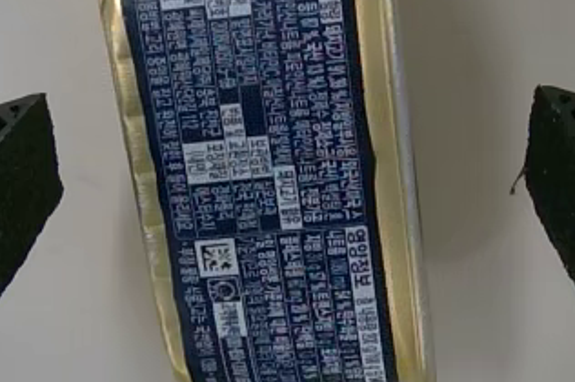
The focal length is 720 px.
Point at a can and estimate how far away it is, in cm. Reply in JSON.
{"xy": [252, 30], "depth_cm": 11.9}
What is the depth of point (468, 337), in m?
0.189
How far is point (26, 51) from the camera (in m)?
0.173
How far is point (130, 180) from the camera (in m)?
0.179
